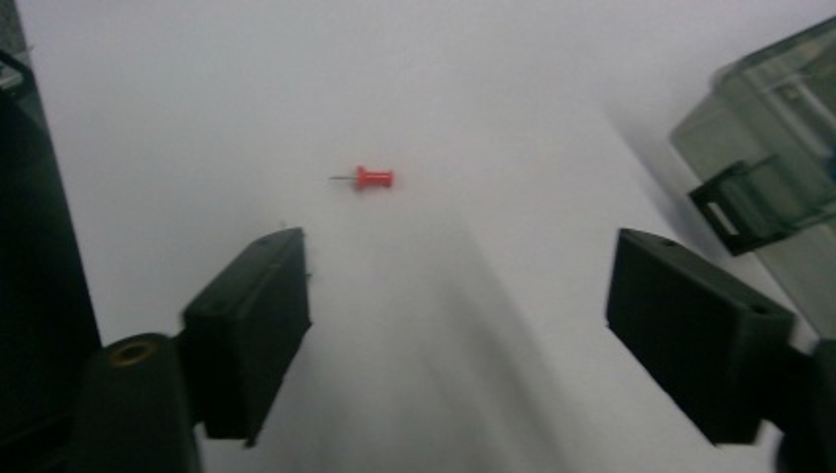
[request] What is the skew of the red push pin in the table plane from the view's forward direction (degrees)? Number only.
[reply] 83
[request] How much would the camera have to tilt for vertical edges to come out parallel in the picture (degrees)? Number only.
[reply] 72
